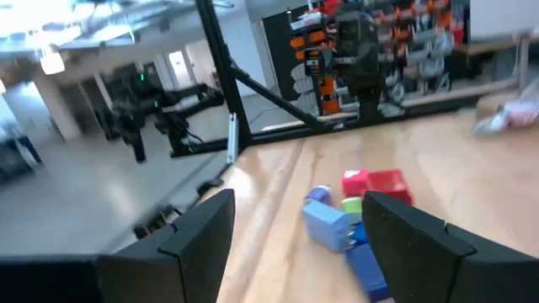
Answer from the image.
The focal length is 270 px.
The left-right offset of the red block near (354, 177) with respect to the end effector is 12.1 centimeters to the right.
The forward distance from the fingertips along the tool axis to the red block near (354, 177) is 29.0 centimeters.
